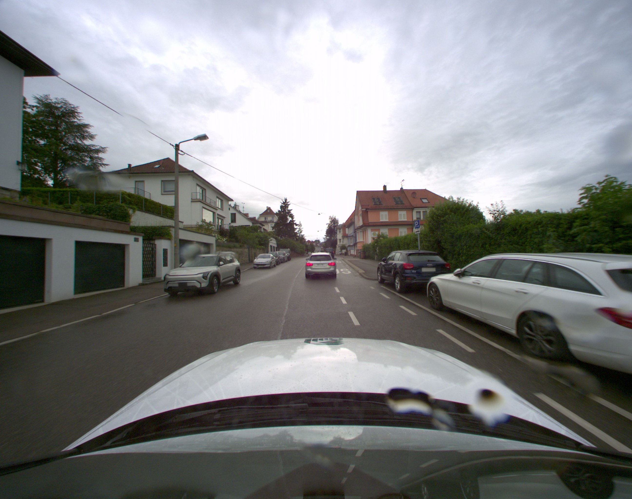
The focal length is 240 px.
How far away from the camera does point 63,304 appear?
7.48m

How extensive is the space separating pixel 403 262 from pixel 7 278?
1199 cm

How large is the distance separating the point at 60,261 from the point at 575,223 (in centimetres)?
1553

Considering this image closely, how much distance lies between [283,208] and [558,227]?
57.9 m

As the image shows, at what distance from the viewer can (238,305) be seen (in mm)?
6897

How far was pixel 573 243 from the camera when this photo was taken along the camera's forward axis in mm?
6326

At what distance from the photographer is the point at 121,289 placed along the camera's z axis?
33.2 feet

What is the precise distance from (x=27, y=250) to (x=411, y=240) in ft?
58.3

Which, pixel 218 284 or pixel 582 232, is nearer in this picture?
pixel 582 232

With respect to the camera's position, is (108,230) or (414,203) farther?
(414,203)

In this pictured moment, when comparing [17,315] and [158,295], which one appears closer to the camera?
[17,315]

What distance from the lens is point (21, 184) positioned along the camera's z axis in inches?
457

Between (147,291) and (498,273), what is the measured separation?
39.1 feet

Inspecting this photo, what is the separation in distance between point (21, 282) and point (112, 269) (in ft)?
10.4

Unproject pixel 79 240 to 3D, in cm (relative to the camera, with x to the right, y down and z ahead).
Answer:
(-886, -29, 869)

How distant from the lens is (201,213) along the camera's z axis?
1121 inches

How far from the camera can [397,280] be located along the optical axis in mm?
8603

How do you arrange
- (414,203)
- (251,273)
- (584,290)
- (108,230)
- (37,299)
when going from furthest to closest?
(414,203)
(251,273)
(108,230)
(37,299)
(584,290)

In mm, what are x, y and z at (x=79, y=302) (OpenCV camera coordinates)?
(-7937, 1775, 7805)

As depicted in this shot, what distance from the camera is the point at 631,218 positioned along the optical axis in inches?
191

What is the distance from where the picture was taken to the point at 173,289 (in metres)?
8.68

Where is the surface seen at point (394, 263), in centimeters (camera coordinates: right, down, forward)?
(277, 58, 886)

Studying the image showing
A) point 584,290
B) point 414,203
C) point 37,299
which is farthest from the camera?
point 414,203
